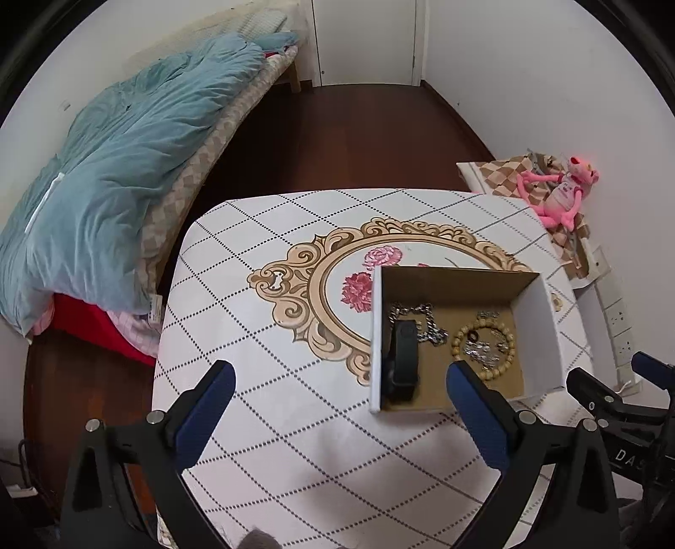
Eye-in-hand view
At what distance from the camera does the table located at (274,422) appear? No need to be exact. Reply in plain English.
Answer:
The camera sees the table located at (274,422) at a depth of 226mm.
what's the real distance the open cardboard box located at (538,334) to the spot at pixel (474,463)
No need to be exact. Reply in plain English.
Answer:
Straight-line distance, the open cardboard box located at (538,334) to the spot at pixel (474,463): 147mm.
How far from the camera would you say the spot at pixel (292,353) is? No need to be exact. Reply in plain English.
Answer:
The spot at pixel (292,353) has a depth from the camera of 261mm.
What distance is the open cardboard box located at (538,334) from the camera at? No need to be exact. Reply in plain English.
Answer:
The distance between the lens and the open cardboard box located at (538,334) is 206mm.
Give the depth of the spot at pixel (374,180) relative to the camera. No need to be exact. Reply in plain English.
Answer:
From the look of it, the spot at pixel (374,180) is 1045mm from the camera.
